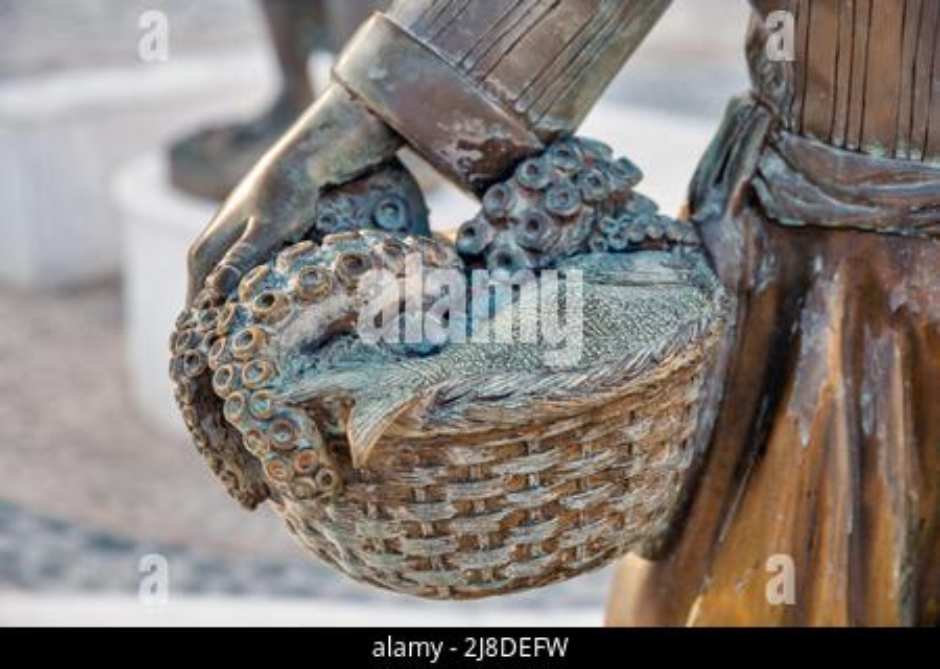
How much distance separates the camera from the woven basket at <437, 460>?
1.79 m
